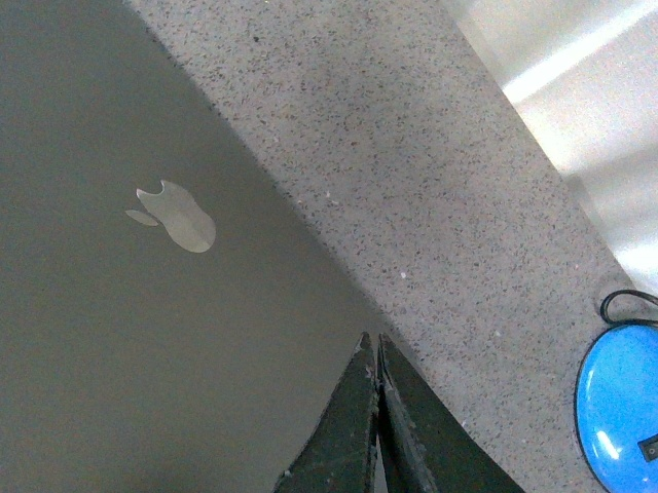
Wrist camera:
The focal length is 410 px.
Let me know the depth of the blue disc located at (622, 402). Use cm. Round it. 29
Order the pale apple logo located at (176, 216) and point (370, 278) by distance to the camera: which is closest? pale apple logo located at (176, 216)
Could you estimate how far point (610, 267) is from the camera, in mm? 340
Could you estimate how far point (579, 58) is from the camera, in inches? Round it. 11
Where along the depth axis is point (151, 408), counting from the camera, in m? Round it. 0.20
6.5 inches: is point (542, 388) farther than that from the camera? yes
